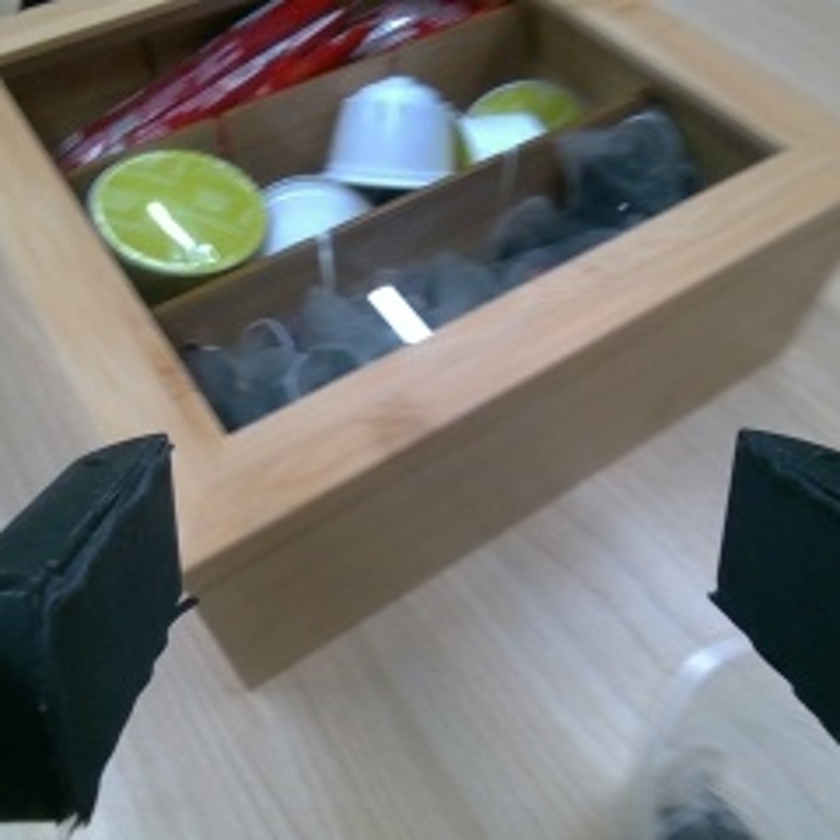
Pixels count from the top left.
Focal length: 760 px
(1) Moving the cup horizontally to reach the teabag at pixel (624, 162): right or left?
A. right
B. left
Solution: A
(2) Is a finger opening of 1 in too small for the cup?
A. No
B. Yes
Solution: B
